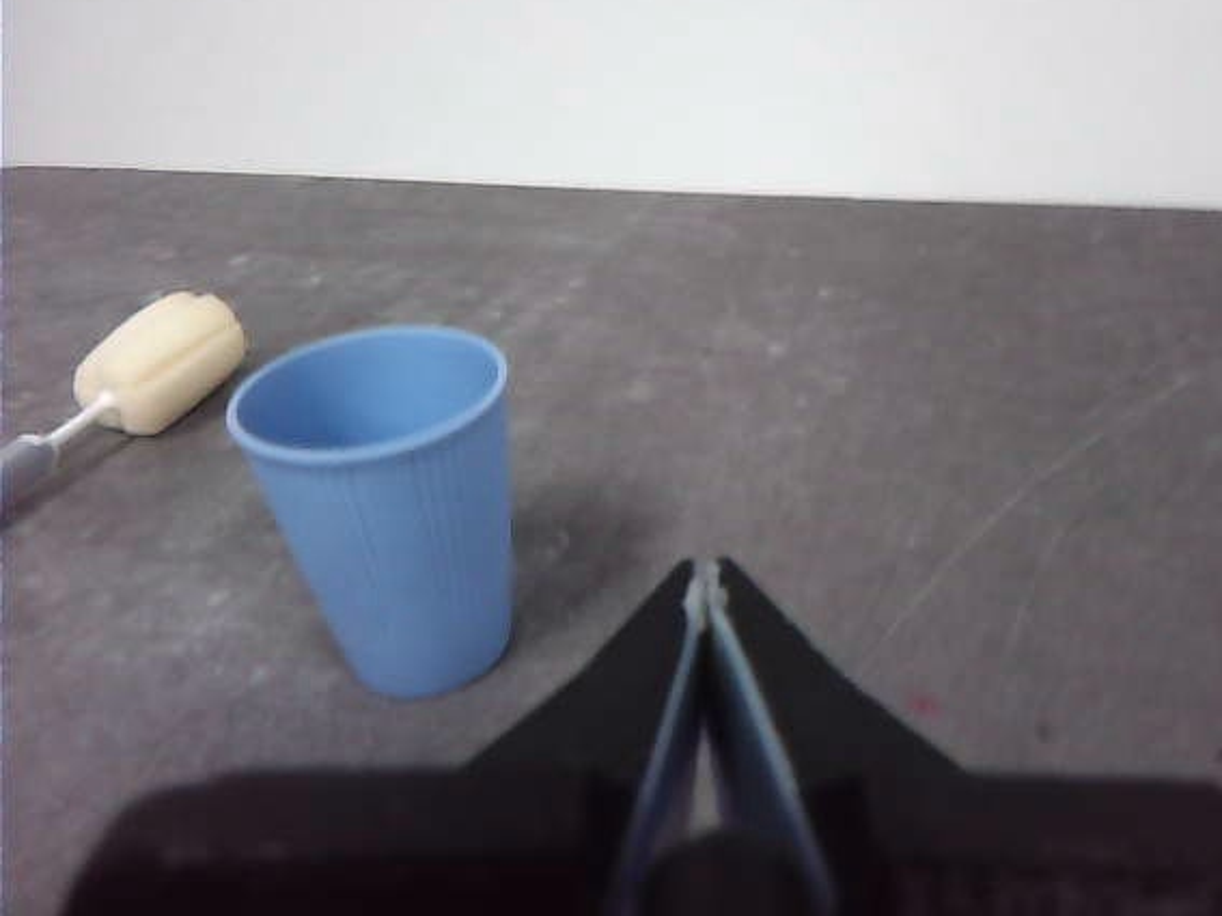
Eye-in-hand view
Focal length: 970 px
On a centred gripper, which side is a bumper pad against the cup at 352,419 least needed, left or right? right
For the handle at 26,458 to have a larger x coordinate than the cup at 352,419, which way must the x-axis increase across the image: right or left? left
